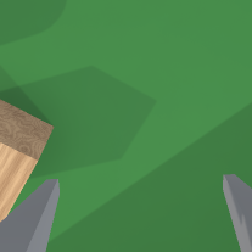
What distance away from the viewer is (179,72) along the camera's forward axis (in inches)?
12.92

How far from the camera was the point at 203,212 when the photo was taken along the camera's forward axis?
386 mm

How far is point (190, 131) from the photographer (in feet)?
1.150

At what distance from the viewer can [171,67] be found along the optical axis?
1.071 ft

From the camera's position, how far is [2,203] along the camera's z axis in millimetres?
308

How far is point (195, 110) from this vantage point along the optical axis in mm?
342

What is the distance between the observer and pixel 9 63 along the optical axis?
0.327 metres

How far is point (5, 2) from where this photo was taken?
1.003 feet

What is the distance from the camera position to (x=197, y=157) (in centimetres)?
36.1
